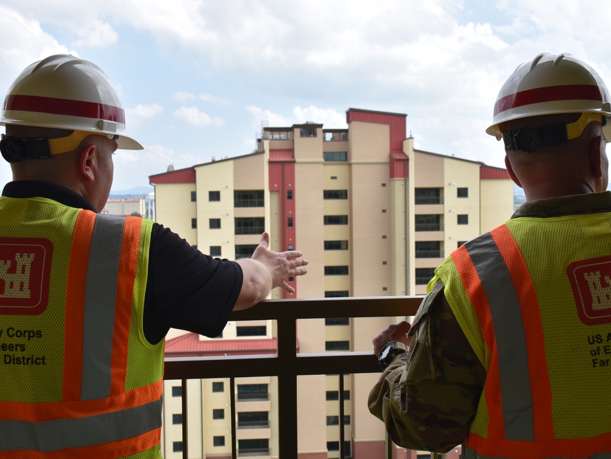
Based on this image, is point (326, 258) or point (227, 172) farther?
point (326, 258)

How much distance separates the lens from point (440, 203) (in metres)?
21.1

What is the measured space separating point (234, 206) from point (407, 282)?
28.5 feet

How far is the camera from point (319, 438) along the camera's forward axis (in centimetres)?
2398

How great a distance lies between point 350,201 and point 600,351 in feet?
76.1

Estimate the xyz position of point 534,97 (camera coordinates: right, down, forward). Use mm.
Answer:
(367, -212, 804)

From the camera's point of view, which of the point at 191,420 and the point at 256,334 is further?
the point at 256,334

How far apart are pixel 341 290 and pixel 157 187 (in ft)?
35.2

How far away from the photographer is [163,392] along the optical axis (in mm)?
813

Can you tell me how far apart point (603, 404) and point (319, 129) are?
68.0 ft

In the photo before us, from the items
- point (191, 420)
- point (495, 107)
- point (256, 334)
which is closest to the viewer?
point (495, 107)

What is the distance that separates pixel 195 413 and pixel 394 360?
1989cm

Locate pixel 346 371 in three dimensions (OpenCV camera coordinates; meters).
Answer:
(0.09, 0.30, 1.04)

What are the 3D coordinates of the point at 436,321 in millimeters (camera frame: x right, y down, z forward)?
(185, 130, 705)

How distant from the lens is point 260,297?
914 mm

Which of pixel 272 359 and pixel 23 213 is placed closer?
pixel 23 213

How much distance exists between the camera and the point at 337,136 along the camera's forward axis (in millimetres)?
23175

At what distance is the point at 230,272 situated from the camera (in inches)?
31.6

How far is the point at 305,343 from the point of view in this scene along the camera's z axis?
23571 mm

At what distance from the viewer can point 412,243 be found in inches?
886

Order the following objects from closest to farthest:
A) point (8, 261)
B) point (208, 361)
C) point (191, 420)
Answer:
point (8, 261), point (208, 361), point (191, 420)

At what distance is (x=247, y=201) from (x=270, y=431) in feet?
30.2

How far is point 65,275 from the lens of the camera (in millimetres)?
684
